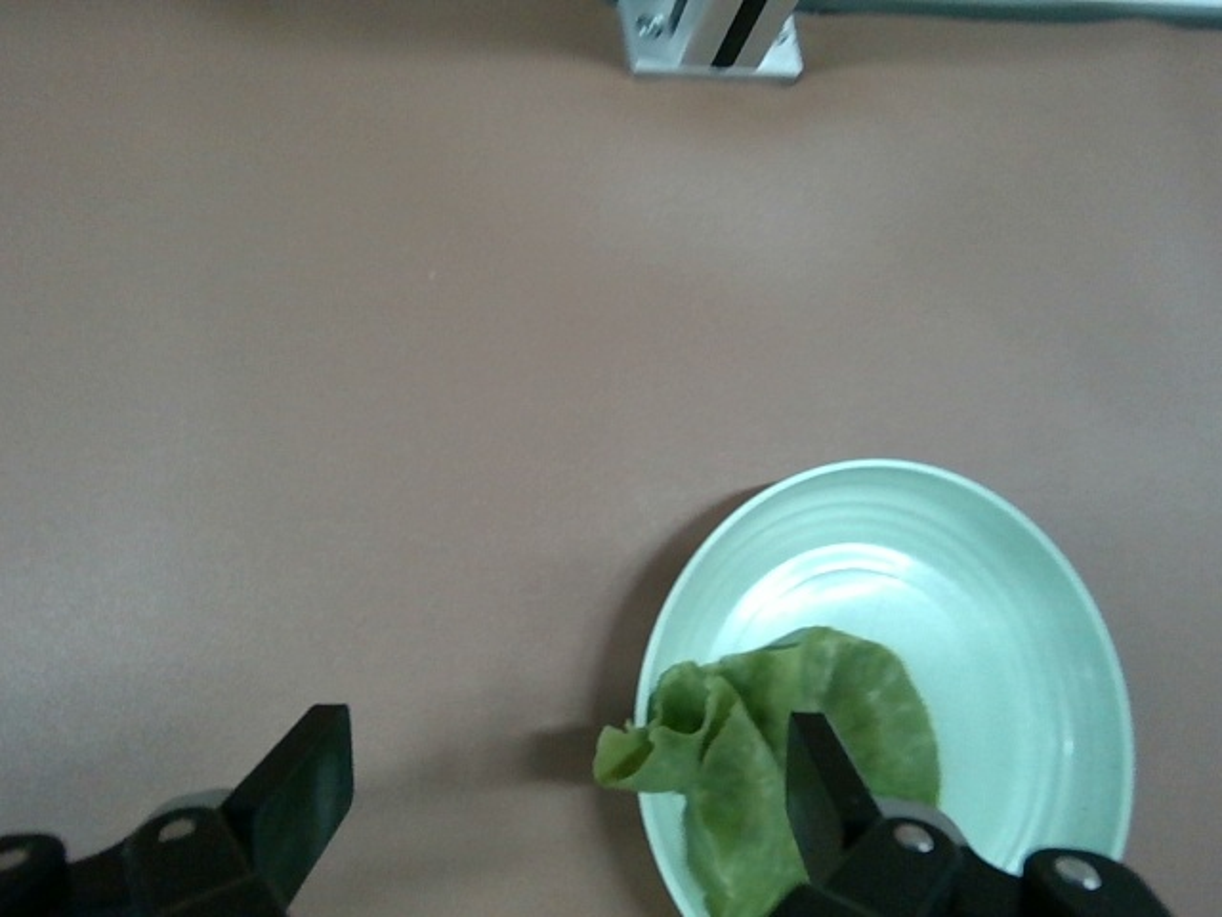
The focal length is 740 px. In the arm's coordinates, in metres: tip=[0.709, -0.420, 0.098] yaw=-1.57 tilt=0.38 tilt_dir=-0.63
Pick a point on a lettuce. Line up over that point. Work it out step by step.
Lettuce: at (711, 744)
Going straight down, the gripper lands at: (524, 705)
Gap right in the image ≈ 0.061 m
Gap up in the image ≈ -0.013 m
Image right, in the arm's axes = (cos(yaw), sin(yaw)) = (cos(-1.57), sin(-1.57)) = (0.001, -1.000)
Image up, in the arm's axes = (-sin(yaw), cos(yaw)) = (1.000, 0.001)
Move = gap right × image right + gap up × image up = 0.061 × (0.001, -1.000) + (-0.013) × (1.000, 0.001) = (-0.013, -0.061) m
Goal = tip + move = (0.709, -0.420) + (-0.013, -0.061) = (0.696, -0.481) m
Distance to move = √((-0.013)² + (-0.061)²) = 0.062 m
Lined up before moving (within 0.02 m)? 0.062 ≥ 0.02, so no
